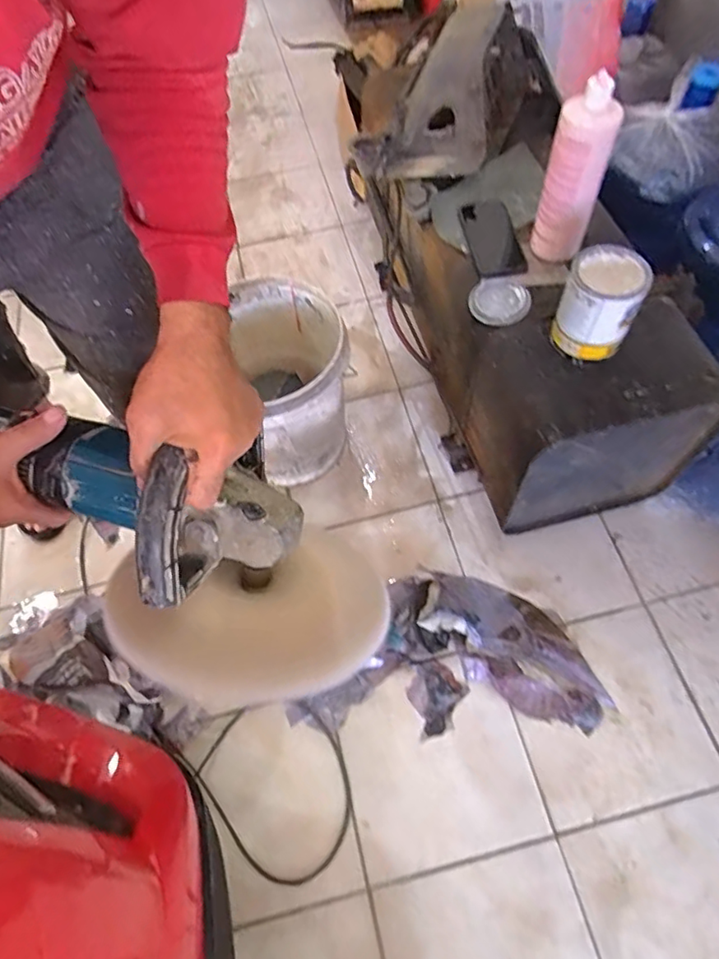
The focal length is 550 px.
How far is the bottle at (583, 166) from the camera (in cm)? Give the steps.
Edges: (605, 69), (542, 261)
Physical span ≈ 30.1 cm
Span in pixels = √((605 − 542)² + (261 − 69)²) = 202 px
Distance from the camera = focal length × physical span ÷ span in pixels = 550 × 30.1 ÷ 202 = 82.0 cm
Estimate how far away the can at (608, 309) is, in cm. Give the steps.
Edges: (620, 246), (584, 361)
Physical span ≈ 17.0 cm
Span in pixels = √((620 − 584)² + (361 − 246)²) = 121 px
Distance from the camera = focal length × physical span ÷ span in pixels = 550 × 17.0 ÷ 121 = 77.3 cm
